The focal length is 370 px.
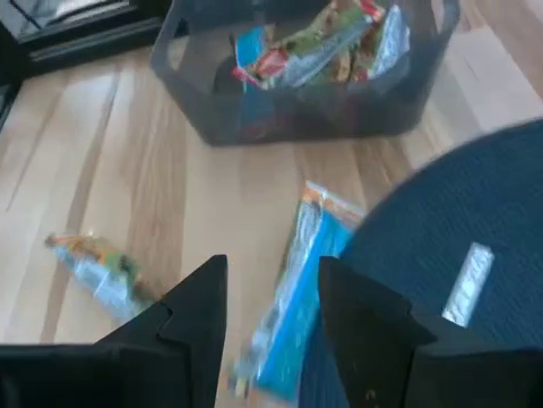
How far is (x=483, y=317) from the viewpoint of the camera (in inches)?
7.97

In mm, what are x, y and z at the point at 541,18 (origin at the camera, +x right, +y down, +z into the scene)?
(219, -151, 319)

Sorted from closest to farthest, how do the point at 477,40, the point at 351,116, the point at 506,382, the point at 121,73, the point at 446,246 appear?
1. the point at 506,382
2. the point at 446,246
3. the point at 351,116
4. the point at 477,40
5. the point at 121,73

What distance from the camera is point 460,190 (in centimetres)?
24.6

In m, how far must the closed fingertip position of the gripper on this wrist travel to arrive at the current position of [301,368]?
0.115

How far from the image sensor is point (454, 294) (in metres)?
0.211

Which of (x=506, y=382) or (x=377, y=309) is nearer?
(x=506, y=382)

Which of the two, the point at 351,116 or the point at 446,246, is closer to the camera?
the point at 446,246

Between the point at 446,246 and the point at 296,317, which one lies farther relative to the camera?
the point at 446,246

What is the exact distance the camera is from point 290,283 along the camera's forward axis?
0.686ft

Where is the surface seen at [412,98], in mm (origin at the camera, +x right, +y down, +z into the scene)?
(93, -70, 253)

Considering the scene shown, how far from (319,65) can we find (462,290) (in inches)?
6.96

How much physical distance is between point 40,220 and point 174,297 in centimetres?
29.3

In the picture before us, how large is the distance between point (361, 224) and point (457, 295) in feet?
0.219

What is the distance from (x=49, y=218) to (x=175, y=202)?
0.390ft

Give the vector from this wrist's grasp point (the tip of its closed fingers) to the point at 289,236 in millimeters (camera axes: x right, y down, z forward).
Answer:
(10, 3, 142)

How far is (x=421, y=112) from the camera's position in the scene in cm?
27.2

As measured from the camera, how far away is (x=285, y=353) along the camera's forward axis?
0.638 feet

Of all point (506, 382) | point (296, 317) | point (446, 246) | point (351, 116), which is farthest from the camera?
point (351, 116)

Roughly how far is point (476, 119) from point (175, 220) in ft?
0.757

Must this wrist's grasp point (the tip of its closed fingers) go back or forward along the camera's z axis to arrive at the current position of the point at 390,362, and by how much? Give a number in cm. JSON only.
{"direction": "back", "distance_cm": 4.2}

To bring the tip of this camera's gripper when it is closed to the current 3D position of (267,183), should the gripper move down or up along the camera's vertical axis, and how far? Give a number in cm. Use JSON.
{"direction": "up", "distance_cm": 3.5}

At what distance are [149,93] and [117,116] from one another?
0.041m

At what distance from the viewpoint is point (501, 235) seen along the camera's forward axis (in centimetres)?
22.5

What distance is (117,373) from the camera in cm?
3.4

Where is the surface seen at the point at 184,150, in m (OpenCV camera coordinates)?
(-0.076, -0.047, 0.316)

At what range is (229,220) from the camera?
267mm
